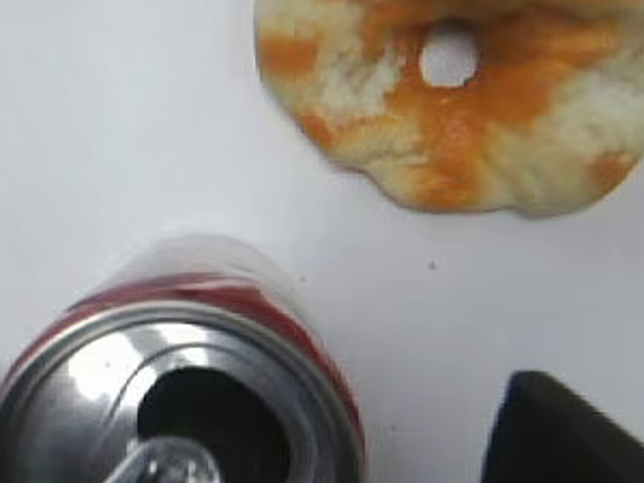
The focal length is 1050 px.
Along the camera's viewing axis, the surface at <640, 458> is 102 mm out.
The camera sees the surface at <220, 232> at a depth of 276 mm.
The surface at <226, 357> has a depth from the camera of 128 mm.
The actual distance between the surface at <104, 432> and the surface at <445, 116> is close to 158 mm.
